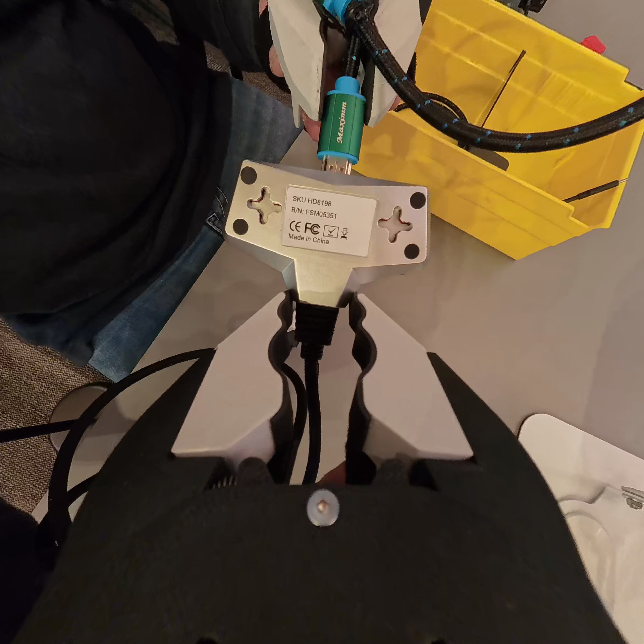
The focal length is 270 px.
How far back from the lens is the yellow bin at pixel (530, 195)?
1) 261 millimetres
2) 134 millimetres
Answer: 1
Estimate the distance between the camera and the silver HDMI switch at pixel (397, 251).
1) 131 millimetres
2) 277 millimetres
Answer: 1
Please report the distance between the lens and the plug at pixel (341, 122).
1) 241 millimetres
2) 126 millimetres
Answer: 2
Which is closest to the camera between the surface at (8, 209) and the surface at (286, 65)?
1) the surface at (8, 209)
2) the surface at (286, 65)
Answer: 2
How much more depth does the surface at (74, 308) have than the surface at (403, 249)?
1) 167 millimetres
2) 76 millimetres
Answer: 1
Please compare the surface at (385, 54) and the surface at (525, 329) and say which is nearer to the camera.
1) the surface at (525, 329)
2) the surface at (385, 54)
Answer: 2
